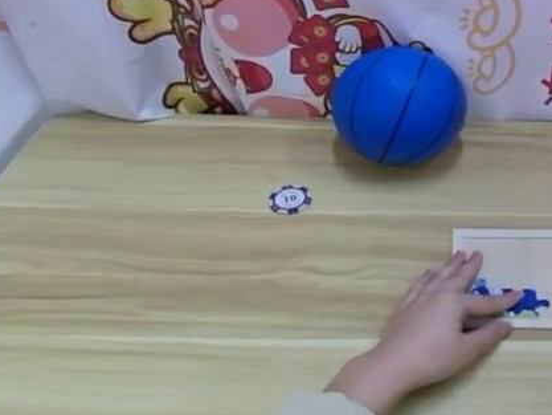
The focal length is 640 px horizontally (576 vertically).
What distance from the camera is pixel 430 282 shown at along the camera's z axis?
53.0 centimetres

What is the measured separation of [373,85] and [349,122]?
44mm

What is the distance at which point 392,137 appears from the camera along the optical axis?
22.98 inches

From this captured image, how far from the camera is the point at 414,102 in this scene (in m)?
0.569

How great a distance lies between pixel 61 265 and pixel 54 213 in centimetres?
7.4

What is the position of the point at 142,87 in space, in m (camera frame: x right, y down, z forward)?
(-0.142, -0.148, 0.754)

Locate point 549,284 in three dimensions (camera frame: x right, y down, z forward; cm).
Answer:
(22.6, 7.7, 51.8)

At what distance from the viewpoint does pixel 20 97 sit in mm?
758

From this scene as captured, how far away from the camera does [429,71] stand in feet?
1.873

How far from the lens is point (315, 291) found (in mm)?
562

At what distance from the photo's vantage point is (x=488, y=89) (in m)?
0.662

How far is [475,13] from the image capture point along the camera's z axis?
0.599m

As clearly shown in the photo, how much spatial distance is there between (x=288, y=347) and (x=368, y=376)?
3.79 inches

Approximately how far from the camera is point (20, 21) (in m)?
0.692

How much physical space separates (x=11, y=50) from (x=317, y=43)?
1.016 feet

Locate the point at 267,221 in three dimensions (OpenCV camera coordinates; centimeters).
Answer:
(-0.6, 1.3, 63.0)
